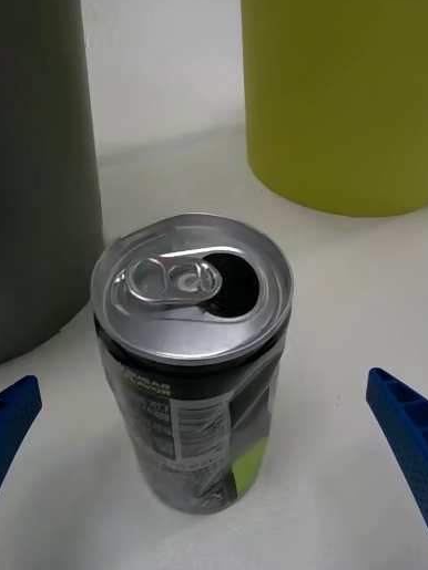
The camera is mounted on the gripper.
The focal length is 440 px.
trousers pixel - Trousers not found
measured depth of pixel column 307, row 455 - 18.5 centimeters
